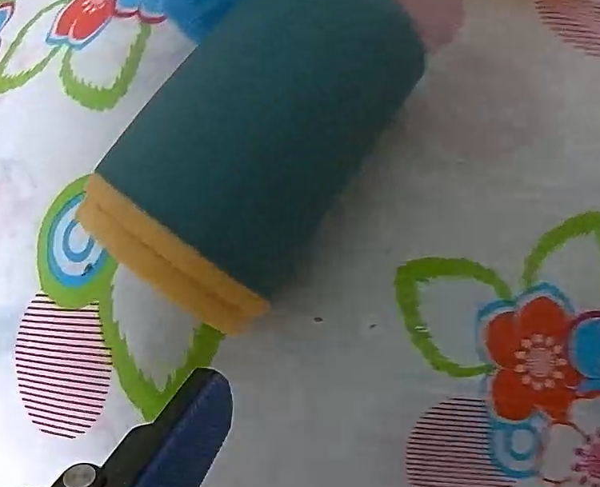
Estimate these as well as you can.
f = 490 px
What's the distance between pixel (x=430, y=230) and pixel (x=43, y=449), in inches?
7.0
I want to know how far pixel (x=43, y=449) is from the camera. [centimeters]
17.3
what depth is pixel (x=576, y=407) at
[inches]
5.0
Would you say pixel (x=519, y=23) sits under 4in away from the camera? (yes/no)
no
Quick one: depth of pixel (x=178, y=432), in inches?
3.7
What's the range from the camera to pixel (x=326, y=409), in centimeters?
14.9
